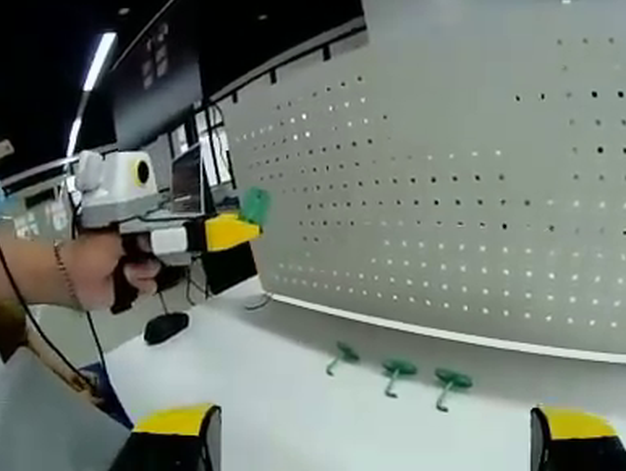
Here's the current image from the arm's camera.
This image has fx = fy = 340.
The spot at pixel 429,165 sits 35.3cm from the camera.
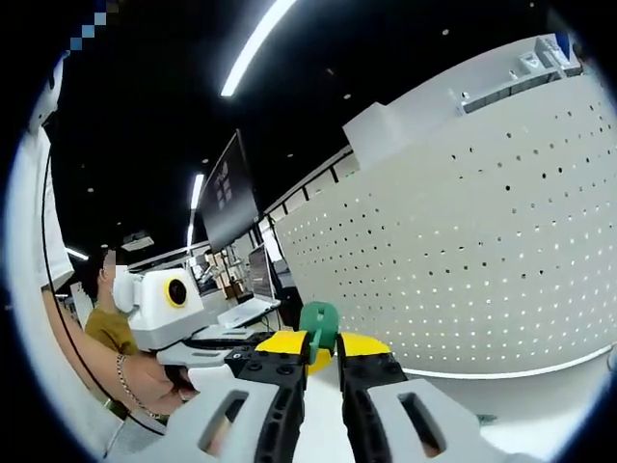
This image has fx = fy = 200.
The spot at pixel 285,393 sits 5.2cm from the camera.
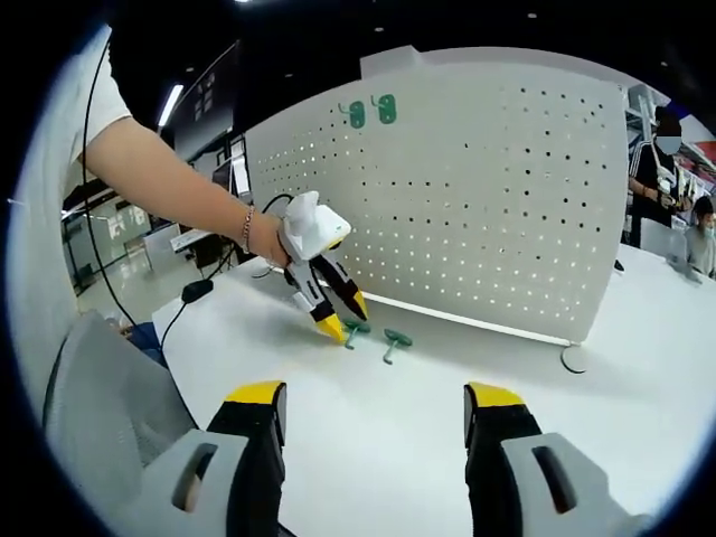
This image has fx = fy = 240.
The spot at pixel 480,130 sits 22.1cm from the camera.
